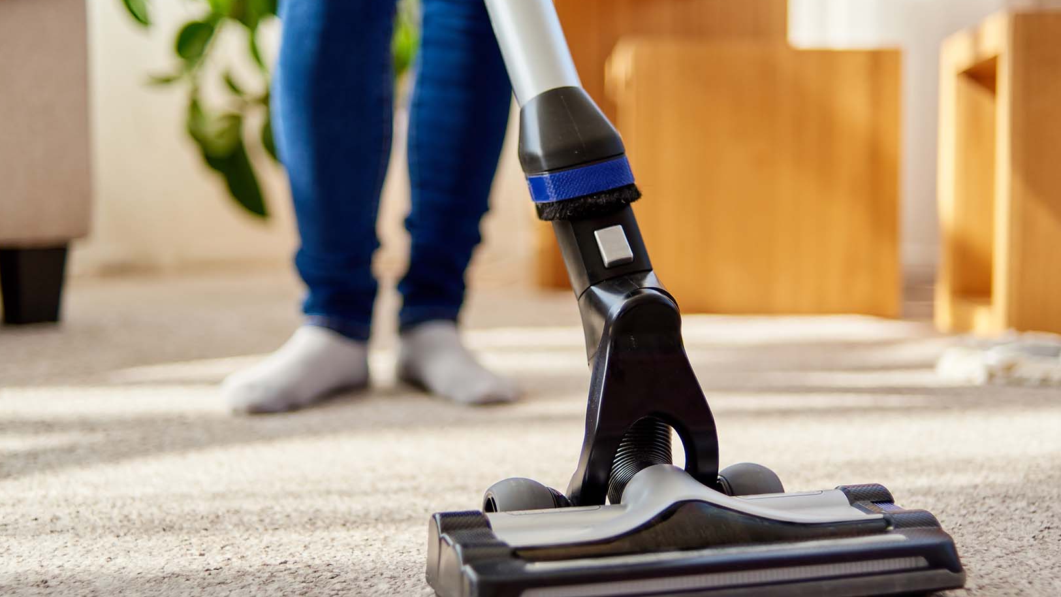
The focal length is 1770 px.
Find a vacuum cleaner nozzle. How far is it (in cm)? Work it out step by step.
Pixel: (682, 556)
Edges: (427, 567), (949, 540)
Apparent size = sqrt((949 - 427)^2 + (567 - 540)^2) = 523 px
Real size ≈ 26.1 cm
Distance from the camera = focal length * real size / apparent size = 1770 * 26.1 / 523 = 88.3 cm
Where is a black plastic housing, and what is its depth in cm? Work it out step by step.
Pixel: (565, 131)
Edges: (519, 132), (617, 131)
Apparent size = sqrt((617 - 519)^2 + (132 - 131)^2) = 98 px
Real size ≈ 5.2 cm
Distance from the camera = focal length * real size / apparent size = 1770 * 5.2 / 98 = 93.9 cm
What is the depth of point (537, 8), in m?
0.98
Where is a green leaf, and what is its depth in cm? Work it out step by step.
Pixel: (226, 153)
Edges: (191, 91), (263, 216)
Apparent size = sqrt((263 - 191)^2 + (216 - 91)^2) = 144 px
Real size ≈ 17.4 cm
Distance from the camera = focal length * real size / apparent size = 1770 * 17.4 / 144 = 213.9 cm
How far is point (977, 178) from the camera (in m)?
1.73
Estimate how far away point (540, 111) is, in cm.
94.6
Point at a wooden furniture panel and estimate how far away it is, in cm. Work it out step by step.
Pixel: (764, 172)
Edges: (626, 38), (898, 300)
Apparent size = sqrt((898 - 626)^2 + (300 - 38)^2) = 378 px
Real size ≈ 38.8 cm
Distance from the camera = focal length * real size / apparent size = 1770 * 38.8 / 378 = 181.7 cm
